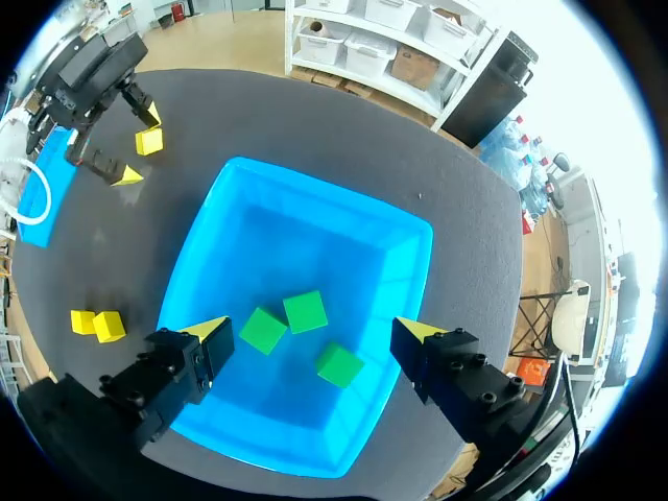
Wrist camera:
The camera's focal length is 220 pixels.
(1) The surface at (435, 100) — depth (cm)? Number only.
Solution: 109.5
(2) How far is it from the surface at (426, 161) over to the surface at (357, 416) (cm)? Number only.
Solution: 29.8
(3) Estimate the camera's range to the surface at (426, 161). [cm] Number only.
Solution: 25.5
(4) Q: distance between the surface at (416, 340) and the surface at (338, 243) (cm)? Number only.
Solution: 13.9
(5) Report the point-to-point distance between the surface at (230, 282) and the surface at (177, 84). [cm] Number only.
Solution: 38.7
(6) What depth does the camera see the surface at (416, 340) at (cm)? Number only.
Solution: 7.9
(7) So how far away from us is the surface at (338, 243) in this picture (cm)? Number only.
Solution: 21.0
